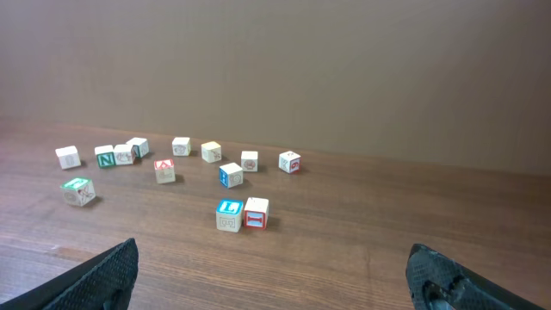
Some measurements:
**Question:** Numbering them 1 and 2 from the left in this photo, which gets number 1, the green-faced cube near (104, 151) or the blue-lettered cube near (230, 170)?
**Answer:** the green-faced cube

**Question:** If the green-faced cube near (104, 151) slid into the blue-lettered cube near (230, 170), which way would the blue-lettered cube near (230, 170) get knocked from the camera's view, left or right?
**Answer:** right

